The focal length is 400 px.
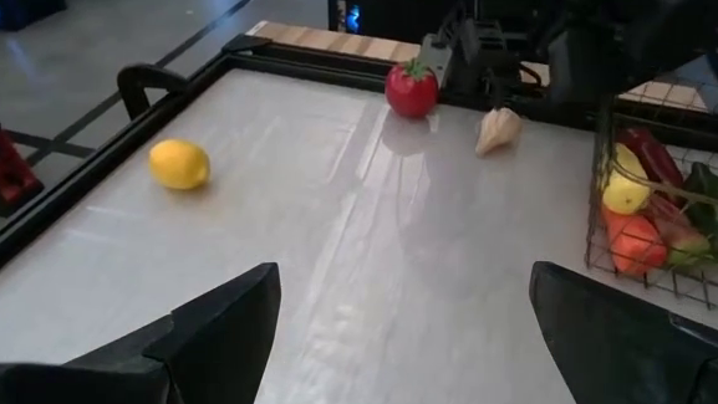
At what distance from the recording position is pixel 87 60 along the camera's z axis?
2430 mm

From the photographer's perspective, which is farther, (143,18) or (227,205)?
(143,18)

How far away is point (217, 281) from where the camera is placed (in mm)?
353

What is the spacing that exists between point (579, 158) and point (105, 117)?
2.181 m

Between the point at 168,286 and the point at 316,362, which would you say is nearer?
the point at 316,362

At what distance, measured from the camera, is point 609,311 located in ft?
0.244

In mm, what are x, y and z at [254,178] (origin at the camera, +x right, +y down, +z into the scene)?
(-116, -26, 451)

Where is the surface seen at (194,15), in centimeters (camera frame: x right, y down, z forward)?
(-118.9, -134.9, 295.6)

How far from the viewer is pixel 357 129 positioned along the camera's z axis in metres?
0.523

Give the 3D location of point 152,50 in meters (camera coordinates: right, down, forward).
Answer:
(-1.291, -0.948, 2.552)

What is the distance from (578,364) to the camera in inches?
3.30

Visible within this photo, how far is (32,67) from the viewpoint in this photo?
7.701 ft

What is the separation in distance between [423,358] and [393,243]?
0.117 metres

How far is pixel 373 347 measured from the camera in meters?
0.311

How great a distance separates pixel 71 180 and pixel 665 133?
2.321 feet

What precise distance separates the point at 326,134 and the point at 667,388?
1.556 ft

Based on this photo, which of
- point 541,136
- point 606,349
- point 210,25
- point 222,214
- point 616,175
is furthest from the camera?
point 210,25

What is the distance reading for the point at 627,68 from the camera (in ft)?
1.072

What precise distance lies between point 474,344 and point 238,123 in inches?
15.39

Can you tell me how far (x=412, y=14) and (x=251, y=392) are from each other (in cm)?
183.3

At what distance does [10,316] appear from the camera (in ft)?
1.066

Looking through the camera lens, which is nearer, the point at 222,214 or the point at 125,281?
the point at 125,281

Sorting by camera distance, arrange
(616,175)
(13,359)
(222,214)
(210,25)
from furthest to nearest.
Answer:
1. (210,25)
2. (222,214)
3. (616,175)
4. (13,359)
